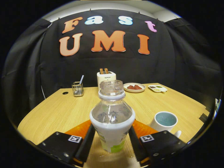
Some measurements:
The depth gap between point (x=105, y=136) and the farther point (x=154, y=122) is 49 millimeters.
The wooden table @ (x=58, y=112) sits 284 millimeters from the camera.
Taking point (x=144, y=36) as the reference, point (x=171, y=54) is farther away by 109 millimeters.
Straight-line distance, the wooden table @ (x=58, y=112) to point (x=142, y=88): 604 millimeters.
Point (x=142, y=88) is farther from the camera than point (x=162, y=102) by 228 millimeters.
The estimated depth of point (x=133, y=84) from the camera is 671 millimeters.
